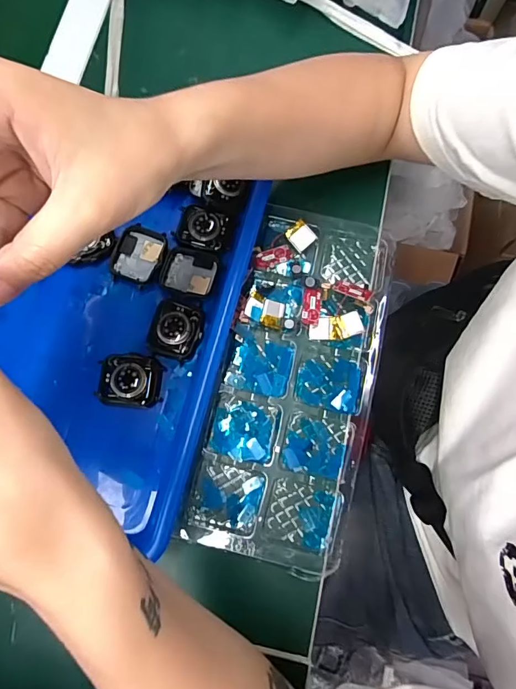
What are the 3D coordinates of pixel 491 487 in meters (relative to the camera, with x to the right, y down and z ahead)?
(0.138, 0.085, 0.263)

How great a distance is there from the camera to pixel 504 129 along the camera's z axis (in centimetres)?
25.5

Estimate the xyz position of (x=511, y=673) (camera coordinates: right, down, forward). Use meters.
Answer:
(0.138, 0.179, 0.241)

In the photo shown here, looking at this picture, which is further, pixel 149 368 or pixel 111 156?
pixel 149 368

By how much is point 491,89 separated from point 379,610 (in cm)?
49.1

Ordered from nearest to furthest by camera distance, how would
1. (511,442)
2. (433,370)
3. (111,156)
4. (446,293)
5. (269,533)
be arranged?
(111,156) < (511,442) < (269,533) < (433,370) < (446,293)

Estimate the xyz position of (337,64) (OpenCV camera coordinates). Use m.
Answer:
(0.053, -0.185, 0.293)

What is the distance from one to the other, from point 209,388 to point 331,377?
0.308ft

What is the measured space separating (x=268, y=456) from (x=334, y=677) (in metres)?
0.676

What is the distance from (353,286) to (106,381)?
0.659ft

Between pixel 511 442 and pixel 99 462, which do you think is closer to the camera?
pixel 511 442

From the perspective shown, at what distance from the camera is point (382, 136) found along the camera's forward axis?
0.317 m

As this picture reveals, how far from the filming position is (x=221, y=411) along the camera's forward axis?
1.099 ft

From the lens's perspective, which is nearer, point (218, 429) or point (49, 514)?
point (49, 514)

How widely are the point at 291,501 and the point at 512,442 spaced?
0.497 feet

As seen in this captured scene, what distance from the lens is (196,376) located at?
32.8 centimetres

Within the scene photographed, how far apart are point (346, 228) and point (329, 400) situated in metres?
0.141

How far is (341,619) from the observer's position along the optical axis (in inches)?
19.41

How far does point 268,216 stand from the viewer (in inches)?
14.46

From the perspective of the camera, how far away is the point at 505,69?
0.245m

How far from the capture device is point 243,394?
0.337m

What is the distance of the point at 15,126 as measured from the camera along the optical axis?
0.160 meters

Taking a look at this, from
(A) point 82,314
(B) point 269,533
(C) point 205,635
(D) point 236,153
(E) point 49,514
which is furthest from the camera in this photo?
(A) point 82,314
